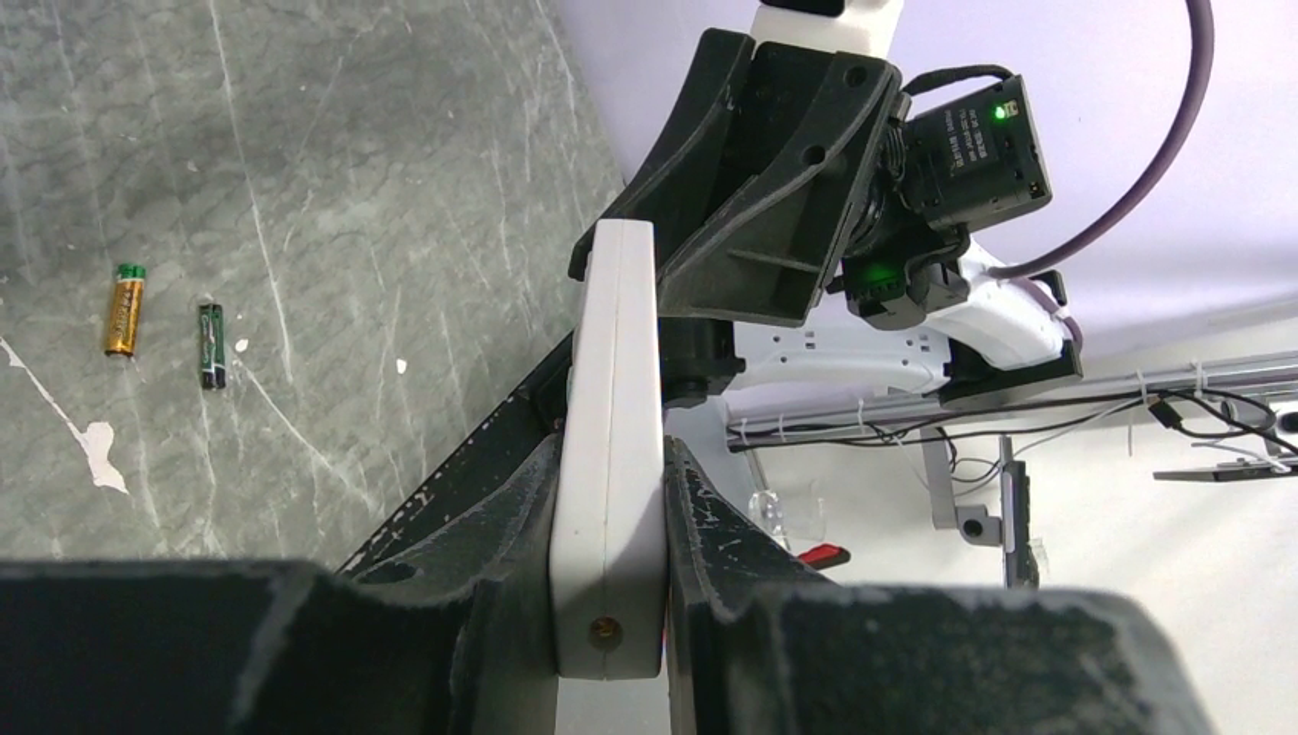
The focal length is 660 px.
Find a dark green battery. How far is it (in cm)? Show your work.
Location: (208, 313)
Edges: (211, 303), (213, 388)
Span in the image = √((213 - 211)² + (388 - 303)²) = 85 px
True span ≈ 4.3 cm
Distance from the camera = focal length × true span / span in the image = 660 × 4.3 / 85 = 33.4 cm
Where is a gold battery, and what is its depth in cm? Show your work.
Location: (127, 291)
Edges: (119, 352), (131, 263)
Span in the image = √((131 - 119)² + (352 - 263)²) = 90 px
True span ≈ 4.2 cm
Distance from the camera = focal length × true span / span in the image = 660 × 4.2 / 90 = 30.8 cm
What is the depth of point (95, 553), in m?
0.278
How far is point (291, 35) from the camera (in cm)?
40.4
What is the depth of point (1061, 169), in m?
0.680
